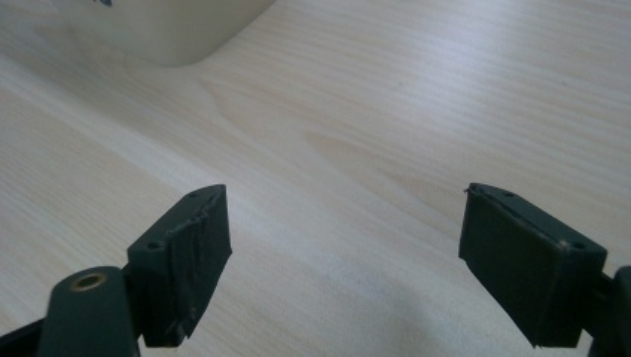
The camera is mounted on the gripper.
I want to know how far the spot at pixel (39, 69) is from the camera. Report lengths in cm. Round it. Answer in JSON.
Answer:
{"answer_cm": 23}
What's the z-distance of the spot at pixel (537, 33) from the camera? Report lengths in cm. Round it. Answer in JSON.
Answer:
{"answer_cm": 23}
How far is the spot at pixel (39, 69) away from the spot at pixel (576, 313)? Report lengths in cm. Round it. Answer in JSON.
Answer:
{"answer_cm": 31}
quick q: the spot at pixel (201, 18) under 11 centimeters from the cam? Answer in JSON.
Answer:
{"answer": false}
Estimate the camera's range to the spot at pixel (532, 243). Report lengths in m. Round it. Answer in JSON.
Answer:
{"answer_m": 0.07}
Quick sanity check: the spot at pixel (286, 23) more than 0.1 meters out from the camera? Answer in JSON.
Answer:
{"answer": true}
